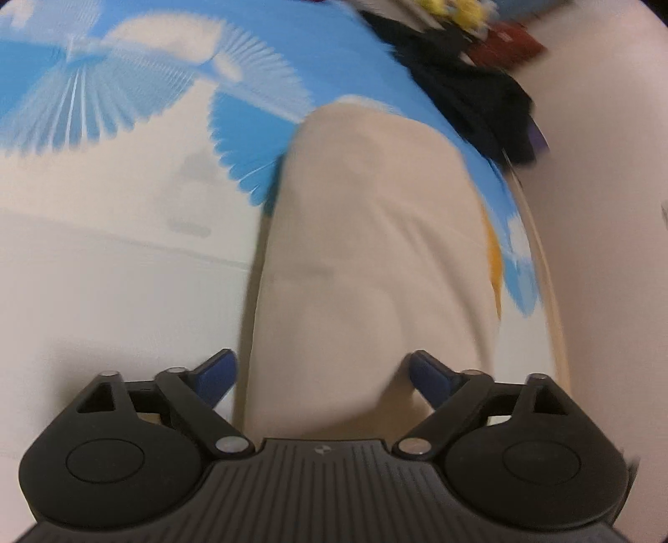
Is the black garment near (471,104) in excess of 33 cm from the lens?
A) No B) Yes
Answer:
B
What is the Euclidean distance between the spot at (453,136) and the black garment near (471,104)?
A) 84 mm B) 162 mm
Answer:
B
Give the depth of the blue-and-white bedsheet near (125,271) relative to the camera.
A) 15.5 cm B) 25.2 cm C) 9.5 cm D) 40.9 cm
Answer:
A
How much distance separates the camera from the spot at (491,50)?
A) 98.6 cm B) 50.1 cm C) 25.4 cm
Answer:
A
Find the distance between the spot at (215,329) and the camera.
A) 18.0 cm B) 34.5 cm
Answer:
A
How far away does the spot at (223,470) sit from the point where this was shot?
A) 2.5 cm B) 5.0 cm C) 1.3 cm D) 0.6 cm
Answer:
B
